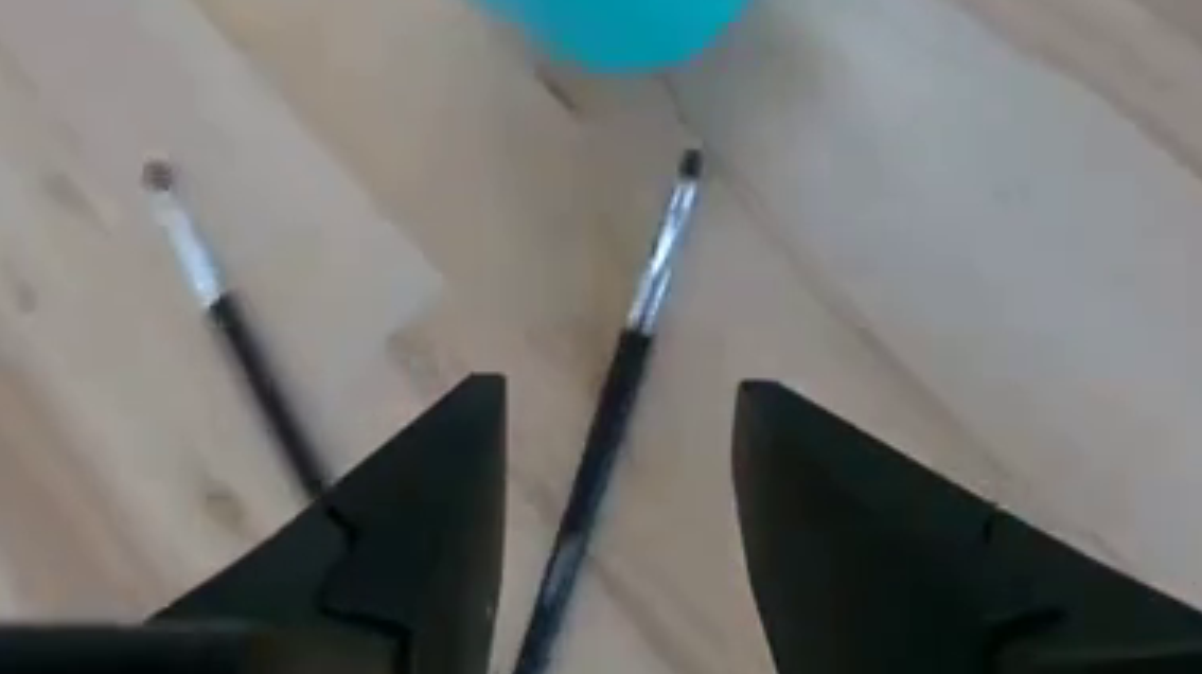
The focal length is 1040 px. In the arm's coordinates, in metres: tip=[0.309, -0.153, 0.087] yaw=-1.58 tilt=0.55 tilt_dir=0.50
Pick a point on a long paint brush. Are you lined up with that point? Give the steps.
Long paint brush: pixel (602, 440)
Where the gripper would land: (722, 394)
Gap right in the image: about -0.024 m
Gap up in the image: about -0.009 m
Image right, in the arm's axes = (cos(yaw), sin(yaw)) = (cos(-1.58), sin(-1.58)) = (-0.009, -1.000)
Image up, in the arm's axes = (-sin(yaw), cos(yaw)) = (1.000, -0.009)
Move = gap right * image right + gap up * image up = -0.024 * (-0.009, -1.000) + (-0.009) * (1.000, -0.009) = (-0.009, 0.024) m
New position = tip + move = (0.309, -0.153) + (-0.009, 0.024) = (0.300, -0.129) m
Length of the move = sqrt((-0.009)^2 + 0.024^2) = 0.026 m
Lined up (within 0.02 m)? 0.026 >= 0.02, so no
